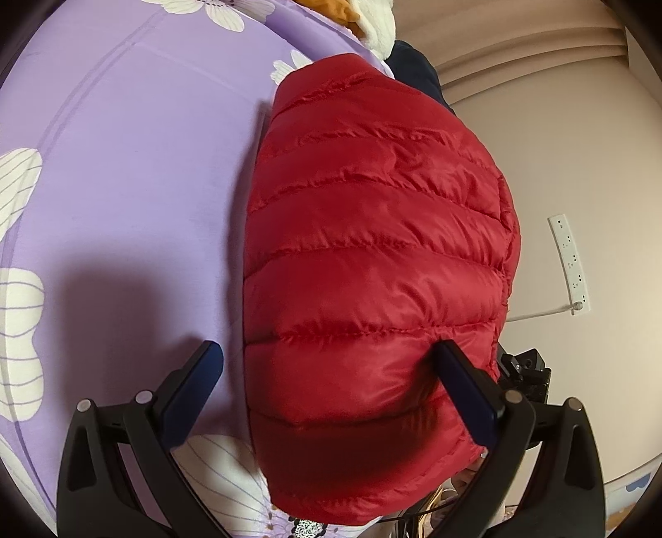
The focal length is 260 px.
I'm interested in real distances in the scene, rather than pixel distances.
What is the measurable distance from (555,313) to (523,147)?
2.606ft

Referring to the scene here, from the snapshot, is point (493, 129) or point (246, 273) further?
point (493, 129)

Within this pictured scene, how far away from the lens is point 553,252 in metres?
0.780

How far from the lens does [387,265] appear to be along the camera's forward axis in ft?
0.356

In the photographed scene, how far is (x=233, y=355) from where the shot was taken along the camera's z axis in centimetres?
14.2

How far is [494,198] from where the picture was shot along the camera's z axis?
14.2 cm

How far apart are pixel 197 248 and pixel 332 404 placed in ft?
0.385

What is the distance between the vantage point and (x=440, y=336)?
112 millimetres

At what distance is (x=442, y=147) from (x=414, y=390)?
13.3cm

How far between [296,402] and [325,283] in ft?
0.168

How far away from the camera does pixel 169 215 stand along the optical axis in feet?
0.425

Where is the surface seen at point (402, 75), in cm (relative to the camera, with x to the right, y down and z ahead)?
(13.9, -41.5, 40.0)

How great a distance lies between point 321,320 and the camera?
4.08 inches

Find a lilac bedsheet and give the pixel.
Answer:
(123, 174)

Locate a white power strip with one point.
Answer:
(570,265)

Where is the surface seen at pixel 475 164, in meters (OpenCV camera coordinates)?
(0.092, -0.074, 0.141)

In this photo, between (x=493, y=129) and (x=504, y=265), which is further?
(x=493, y=129)

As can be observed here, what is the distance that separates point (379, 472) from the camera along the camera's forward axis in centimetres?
8.4

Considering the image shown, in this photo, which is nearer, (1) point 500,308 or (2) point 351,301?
(2) point 351,301
